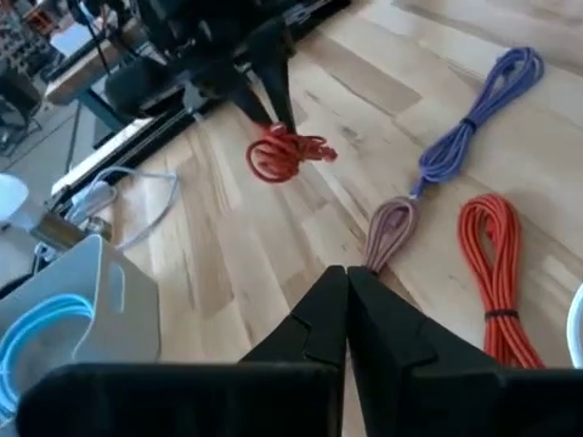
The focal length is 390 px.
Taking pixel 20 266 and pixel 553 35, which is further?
pixel 20 266

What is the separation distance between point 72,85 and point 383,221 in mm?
1543

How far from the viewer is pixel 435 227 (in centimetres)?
30.4

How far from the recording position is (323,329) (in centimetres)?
6.9

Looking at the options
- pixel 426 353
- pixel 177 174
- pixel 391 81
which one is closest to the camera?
pixel 426 353

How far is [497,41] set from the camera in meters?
0.389

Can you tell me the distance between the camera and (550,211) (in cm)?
26.1

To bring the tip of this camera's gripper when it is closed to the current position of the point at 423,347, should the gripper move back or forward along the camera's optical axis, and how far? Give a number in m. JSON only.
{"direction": "back", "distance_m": 0.047}

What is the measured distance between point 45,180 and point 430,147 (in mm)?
3854

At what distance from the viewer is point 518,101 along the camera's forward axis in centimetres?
33.2

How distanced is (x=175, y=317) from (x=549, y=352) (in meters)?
0.327

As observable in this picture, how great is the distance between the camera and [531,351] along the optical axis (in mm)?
214

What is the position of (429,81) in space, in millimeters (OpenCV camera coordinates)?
(146, -145, 408)

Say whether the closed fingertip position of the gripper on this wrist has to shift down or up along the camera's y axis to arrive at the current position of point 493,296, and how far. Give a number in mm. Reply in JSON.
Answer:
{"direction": "down", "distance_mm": 29}

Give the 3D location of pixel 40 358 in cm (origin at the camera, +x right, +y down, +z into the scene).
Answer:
(-28.1, 15.8, 45.4)

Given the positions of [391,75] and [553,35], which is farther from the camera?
[391,75]

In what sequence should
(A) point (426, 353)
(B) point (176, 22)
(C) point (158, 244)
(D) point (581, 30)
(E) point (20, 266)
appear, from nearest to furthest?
(A) point (426, 353) < (B) point (176, 22) < (D) point (581, 30) < (C) point (158, 244) < (E) point (20, 266)

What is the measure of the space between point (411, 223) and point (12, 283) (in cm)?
53.6

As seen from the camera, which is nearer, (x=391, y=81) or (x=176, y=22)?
(x=176, y=22)

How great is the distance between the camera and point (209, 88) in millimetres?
279

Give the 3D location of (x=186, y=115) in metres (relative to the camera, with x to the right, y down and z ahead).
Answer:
(-0.169, -0.167, 0.650)

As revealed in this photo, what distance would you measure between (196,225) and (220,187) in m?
0.057

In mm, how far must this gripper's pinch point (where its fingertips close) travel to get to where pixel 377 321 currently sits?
36

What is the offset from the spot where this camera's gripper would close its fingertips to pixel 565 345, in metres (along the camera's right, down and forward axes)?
(0.140, 0.052, 0.105)

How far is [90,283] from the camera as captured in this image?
1.442 ft

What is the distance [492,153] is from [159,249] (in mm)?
383

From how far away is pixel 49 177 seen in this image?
3464 millimetres
